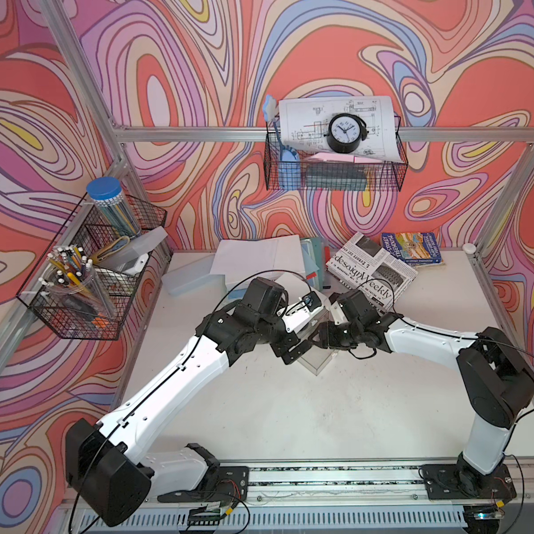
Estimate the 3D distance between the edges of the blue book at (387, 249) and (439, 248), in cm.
18.2
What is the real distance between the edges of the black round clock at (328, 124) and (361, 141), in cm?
9.0
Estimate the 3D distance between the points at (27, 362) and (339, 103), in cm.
92.0
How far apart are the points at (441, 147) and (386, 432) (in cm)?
82.2
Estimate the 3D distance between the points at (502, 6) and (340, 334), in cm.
82.4
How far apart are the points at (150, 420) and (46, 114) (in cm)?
70.0
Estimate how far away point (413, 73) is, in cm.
82.6
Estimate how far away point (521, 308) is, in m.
1.03
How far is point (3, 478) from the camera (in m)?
0.59
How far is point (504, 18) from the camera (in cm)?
73.9
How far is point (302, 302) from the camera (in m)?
0.65
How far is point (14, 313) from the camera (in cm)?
60.5
